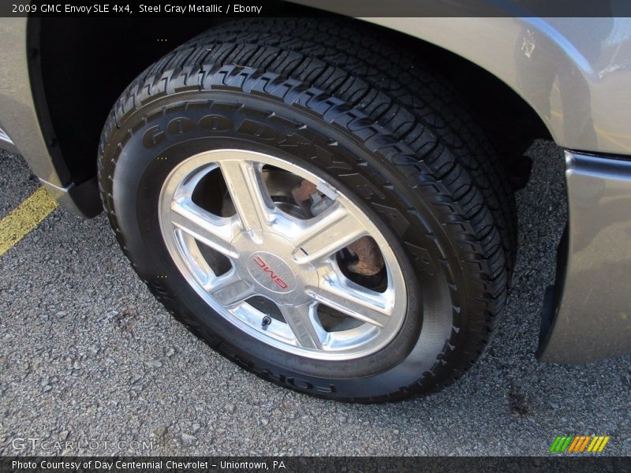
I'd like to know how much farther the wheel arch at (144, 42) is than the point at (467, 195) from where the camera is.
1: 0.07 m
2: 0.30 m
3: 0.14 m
2
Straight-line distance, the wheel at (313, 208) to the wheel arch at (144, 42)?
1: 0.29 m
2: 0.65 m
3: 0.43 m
3
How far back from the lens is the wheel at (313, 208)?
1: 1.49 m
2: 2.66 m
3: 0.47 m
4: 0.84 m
1
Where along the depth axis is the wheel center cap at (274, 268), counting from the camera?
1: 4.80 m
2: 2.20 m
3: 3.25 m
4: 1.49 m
4
